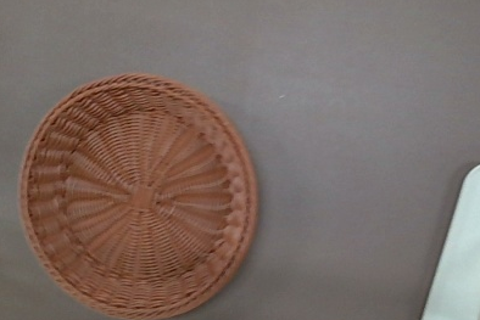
<question>Would a gripper starting at the right edge of the image have less or more risk of hitting the basket near [140, 195] than one at the left edge?</question>
<answer>Less</answer>
<question>Compared with the right side of the image, does the left side show less or more of the basket near [140, 195]?</question>
<answer>More</answer>
